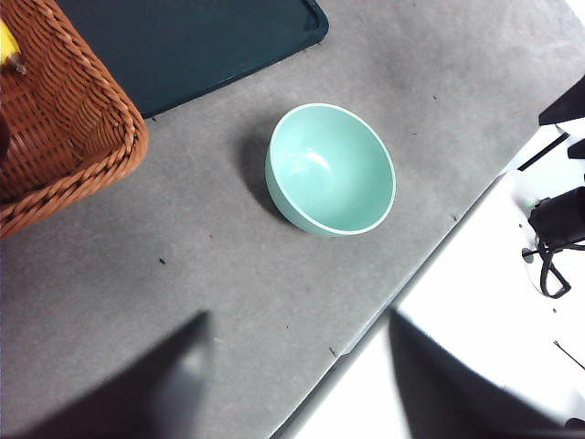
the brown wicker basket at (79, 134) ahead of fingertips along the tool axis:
197 millimetres
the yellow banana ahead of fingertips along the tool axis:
186 millimetres
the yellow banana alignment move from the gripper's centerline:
left 189 millimetres / up 76 millimetres
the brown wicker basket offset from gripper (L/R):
left 158 millimetres
